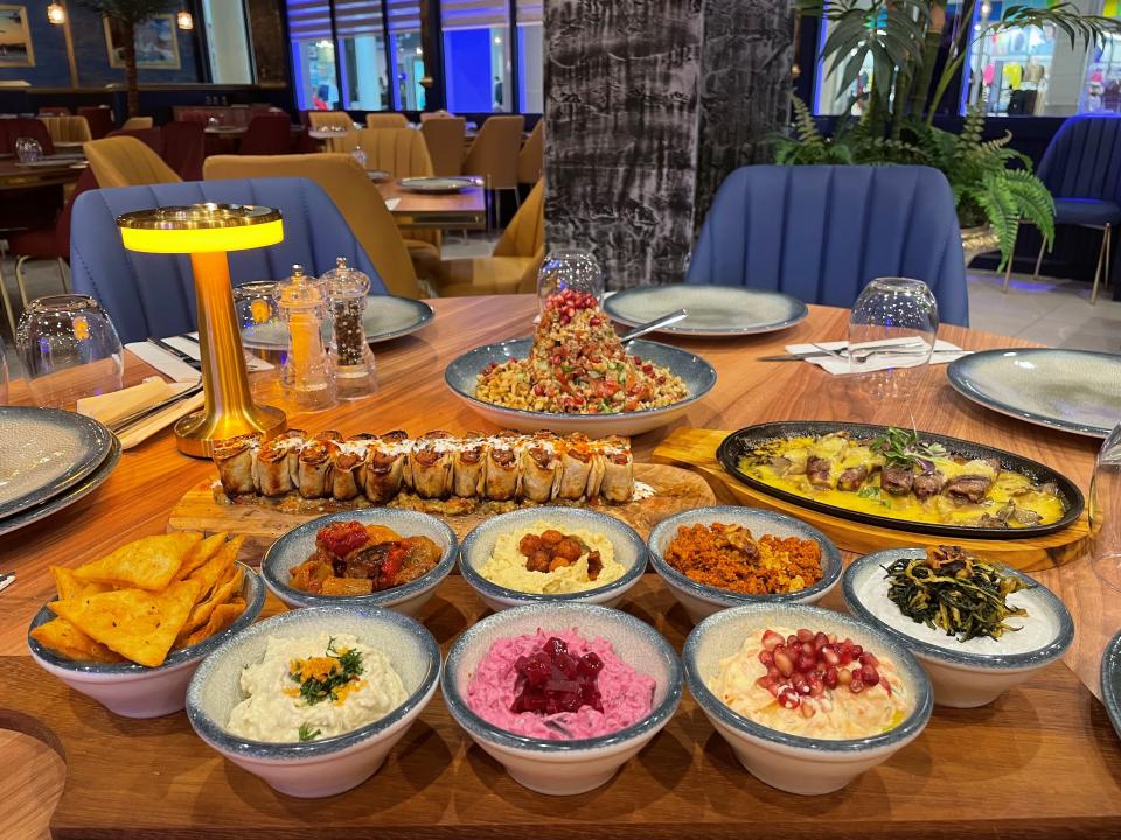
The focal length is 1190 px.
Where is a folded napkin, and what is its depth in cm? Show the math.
Location: (877, 359)
Edge pixels: (786, 350), (968, 352)
Size in the image = √((968 − 786)² + (352 − 350)²) = 182 px
Physical size ≈ 18.5 cm
Distance from the camera = focal length × physical size ÷ size in the image = 1190 × 18.5 ÷ 182 = 121.0 cm
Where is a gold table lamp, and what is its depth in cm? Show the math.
Location: (213, 309)
Edge pixels: (199, 204), (231, 435)
Size in the image = √((231 − 199)² + (435 − 204)²) = 233 px
Physical size ≈ 19.5 cm
Distance from the camera = focal length × physical size ÷ size in the image = 1190 × 19.5 ÷ 233 = 99.6 cm
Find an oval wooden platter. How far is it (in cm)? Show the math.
Location: (864, 533)
Edge pixels: (654, 456), (1074, 558)
Size in the image = √((1074 − 654)² + (558 − 456)²) = 432 px
Physical size ≈ 31.0 cm
Distance from the camera = focal length × physical size ÷ size in the image = 1190 × 31.0 ÷ 432 = 85.4 cm
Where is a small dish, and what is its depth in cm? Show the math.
Location: (141, 679)
Edge pixels: (67, 684), (256, 618)
Size in the image = √((256 − 67)² + (684 − 618)²) = 200 px
Physical size ≈ 11.7 cm
Distance from the camera = focal length × physical size ÷ size in the image = 1190 × 11.7 ÷ 200 = 69.6 cm
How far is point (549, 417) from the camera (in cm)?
98.7
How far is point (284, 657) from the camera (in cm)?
69.5
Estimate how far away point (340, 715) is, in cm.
66.4
